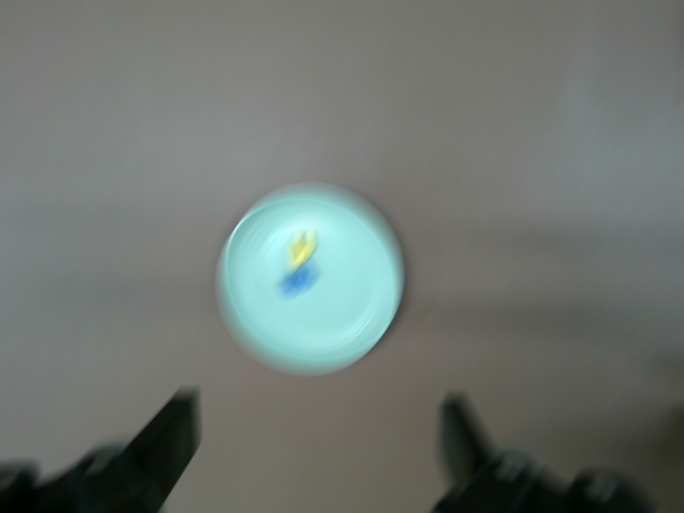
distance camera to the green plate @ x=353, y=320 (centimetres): 47
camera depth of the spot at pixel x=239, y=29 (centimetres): 44
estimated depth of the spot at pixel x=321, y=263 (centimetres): 47
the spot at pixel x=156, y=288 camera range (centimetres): 50
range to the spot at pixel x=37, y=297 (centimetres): 52
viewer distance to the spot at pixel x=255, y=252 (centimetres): 47
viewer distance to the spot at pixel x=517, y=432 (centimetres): 48
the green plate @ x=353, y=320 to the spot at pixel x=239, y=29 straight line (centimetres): 34
